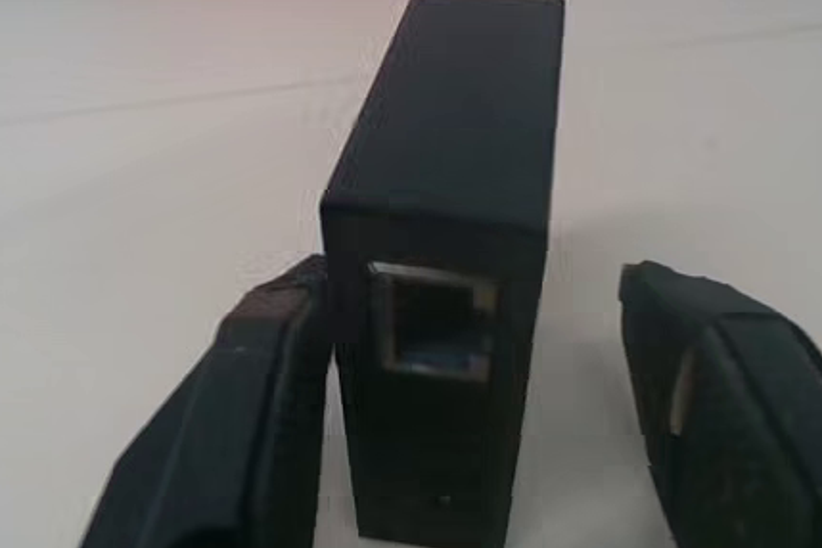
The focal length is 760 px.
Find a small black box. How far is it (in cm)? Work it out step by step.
Position in the image: (449, 250)
Edge pixels: (327, 256), (542, 277)
Size in pixels = sqrt((542 - 327)^2 + (277 - 256)^2) = 216 px
Real size: about 2.2 cm
Depth = focal length * real size / size in pixels = 760 * 2.2 / 216 = 7.7 cm
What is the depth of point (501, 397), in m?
0.085
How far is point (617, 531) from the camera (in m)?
0.093
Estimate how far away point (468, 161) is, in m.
0.080
